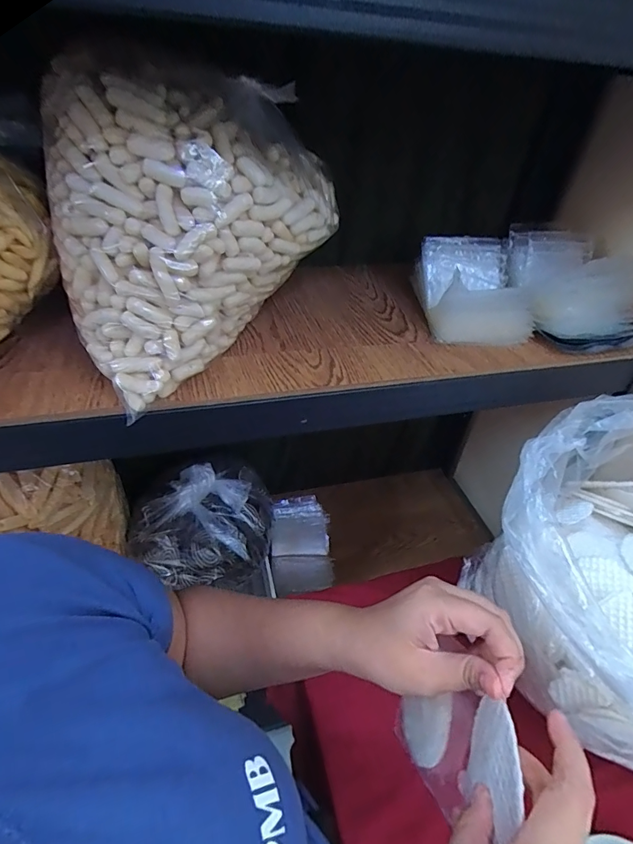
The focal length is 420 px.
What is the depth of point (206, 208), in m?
0.32
